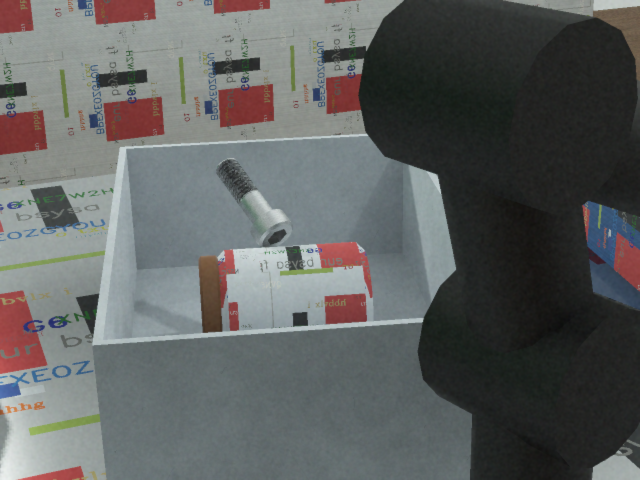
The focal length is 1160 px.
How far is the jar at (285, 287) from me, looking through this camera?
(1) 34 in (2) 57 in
(1)
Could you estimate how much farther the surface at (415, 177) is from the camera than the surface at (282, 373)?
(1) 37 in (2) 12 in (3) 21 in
(2)
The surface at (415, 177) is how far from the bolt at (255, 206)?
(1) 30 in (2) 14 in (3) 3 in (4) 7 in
(4)
